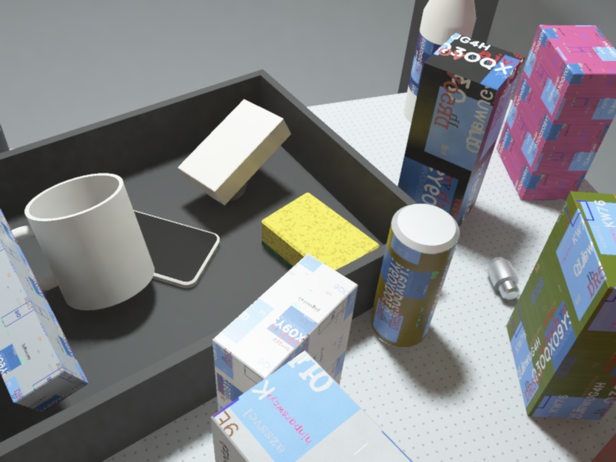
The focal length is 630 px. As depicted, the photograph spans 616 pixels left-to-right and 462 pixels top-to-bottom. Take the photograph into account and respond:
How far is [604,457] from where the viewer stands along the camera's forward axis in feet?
0.94

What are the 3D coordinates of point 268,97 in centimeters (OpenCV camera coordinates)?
(-4.6, -15.5, 73.4)

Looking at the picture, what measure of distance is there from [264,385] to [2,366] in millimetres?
223

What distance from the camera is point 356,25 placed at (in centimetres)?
273.0

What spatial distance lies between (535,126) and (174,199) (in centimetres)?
39.4

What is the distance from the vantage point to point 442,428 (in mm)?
517

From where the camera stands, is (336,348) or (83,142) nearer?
(336,348)

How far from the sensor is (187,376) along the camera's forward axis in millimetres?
478

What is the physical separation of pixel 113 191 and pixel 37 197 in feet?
0.20

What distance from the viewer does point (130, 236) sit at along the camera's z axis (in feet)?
1.75

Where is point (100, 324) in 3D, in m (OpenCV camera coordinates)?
(-0.184, 0.083, 0.564)

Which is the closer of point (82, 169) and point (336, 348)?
point (336, 348)

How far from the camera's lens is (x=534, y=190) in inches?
27.82

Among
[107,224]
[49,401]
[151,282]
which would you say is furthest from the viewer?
[151,282]

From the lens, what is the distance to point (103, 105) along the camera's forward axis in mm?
2217

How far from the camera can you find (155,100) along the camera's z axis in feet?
7.41

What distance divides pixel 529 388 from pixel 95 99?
6.692 ft

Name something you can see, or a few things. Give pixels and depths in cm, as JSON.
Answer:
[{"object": "mug", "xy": [89, 241], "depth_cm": 50.6}, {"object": "box", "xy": [457, 123], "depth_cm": 57.6}]
